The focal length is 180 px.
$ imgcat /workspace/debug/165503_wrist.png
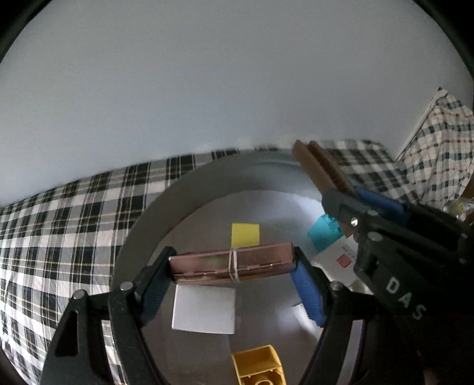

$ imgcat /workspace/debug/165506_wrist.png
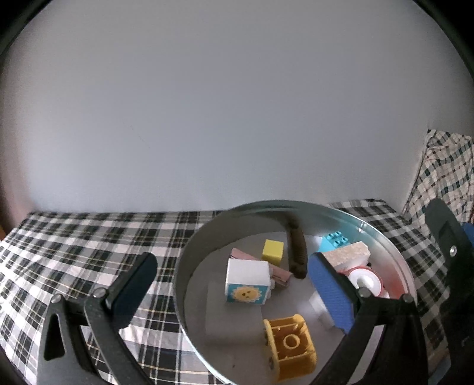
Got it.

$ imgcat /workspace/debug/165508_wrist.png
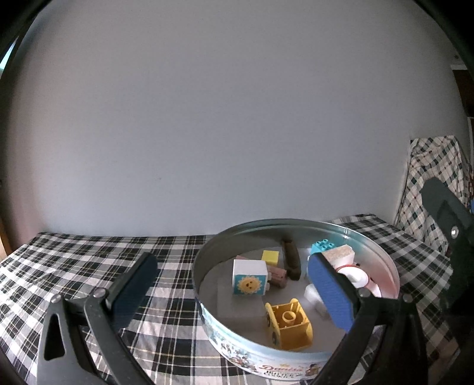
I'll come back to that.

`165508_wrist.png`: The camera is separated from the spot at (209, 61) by 31 cm.
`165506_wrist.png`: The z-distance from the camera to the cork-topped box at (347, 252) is 18 cm.
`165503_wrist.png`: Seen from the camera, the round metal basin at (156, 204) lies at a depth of 14 cm.
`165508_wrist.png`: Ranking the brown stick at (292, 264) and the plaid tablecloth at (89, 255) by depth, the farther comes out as the plaid tablecloth.
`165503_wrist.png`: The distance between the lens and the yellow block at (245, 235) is 16 cm.
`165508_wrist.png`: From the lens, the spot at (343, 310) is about 6 cm away.
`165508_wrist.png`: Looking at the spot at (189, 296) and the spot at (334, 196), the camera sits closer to the spot at (189, 296).
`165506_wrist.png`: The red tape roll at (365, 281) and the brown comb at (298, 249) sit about 11 cm from each other.
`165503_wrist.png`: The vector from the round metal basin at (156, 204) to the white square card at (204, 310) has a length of 9 cm.
